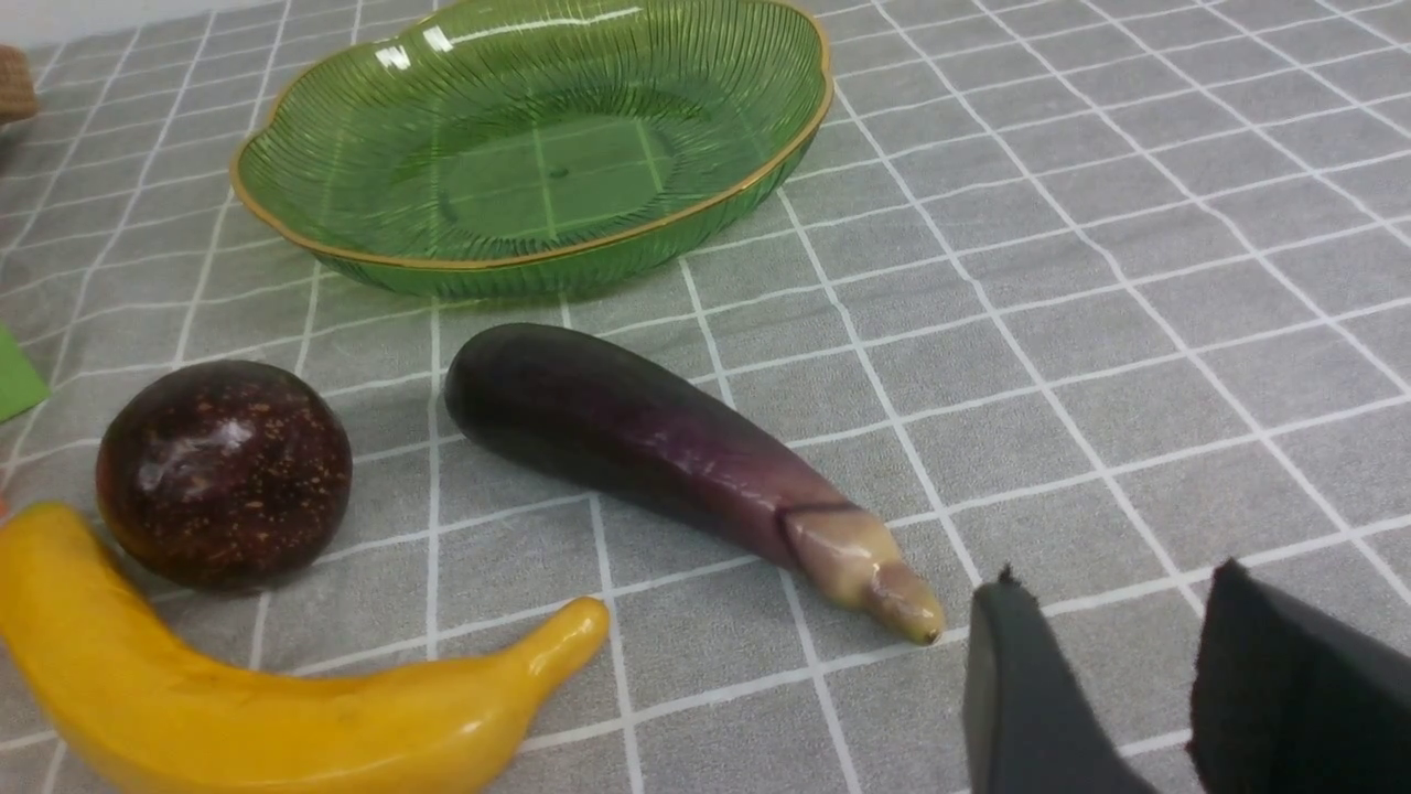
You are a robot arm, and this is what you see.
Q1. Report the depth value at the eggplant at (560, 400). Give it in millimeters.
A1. 281

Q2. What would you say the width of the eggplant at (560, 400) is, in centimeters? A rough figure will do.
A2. 3

